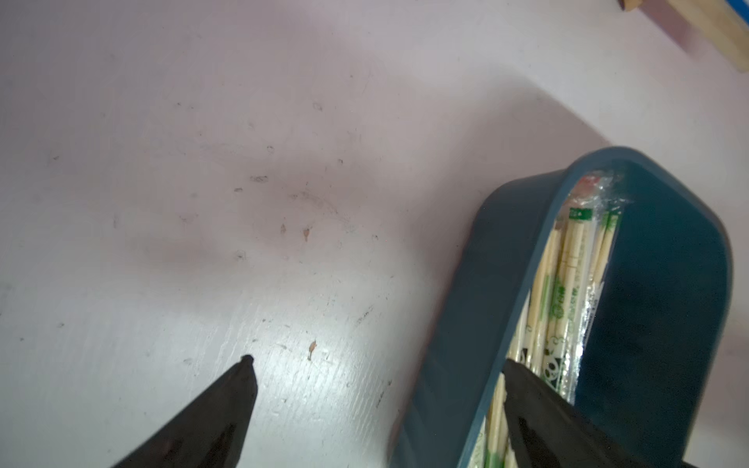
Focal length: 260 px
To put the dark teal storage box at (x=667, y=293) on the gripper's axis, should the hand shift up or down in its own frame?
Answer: down
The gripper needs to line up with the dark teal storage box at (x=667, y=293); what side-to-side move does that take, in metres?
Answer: 0.21 metres to the right
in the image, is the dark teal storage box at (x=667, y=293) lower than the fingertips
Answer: no
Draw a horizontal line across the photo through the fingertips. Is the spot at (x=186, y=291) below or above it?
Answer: above
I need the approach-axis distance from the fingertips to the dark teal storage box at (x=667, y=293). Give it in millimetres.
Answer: approximately 84 millimetres
